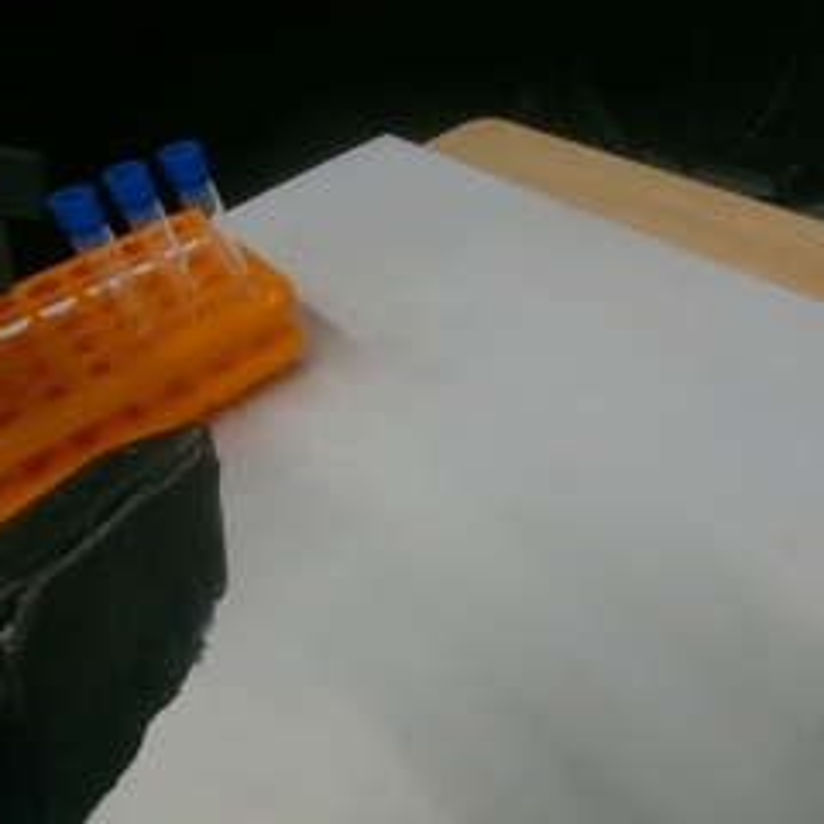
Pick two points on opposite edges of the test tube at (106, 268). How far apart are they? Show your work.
Physical size ≈ 6.9 cm
Endpoints: (66, 187), (139, 334)
Size in the image = sqrt((139 - 66)^2 + (334 - 187)^2) = 164 px
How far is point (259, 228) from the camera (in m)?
0.496
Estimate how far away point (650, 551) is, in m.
0.273
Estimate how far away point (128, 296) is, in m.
0.318
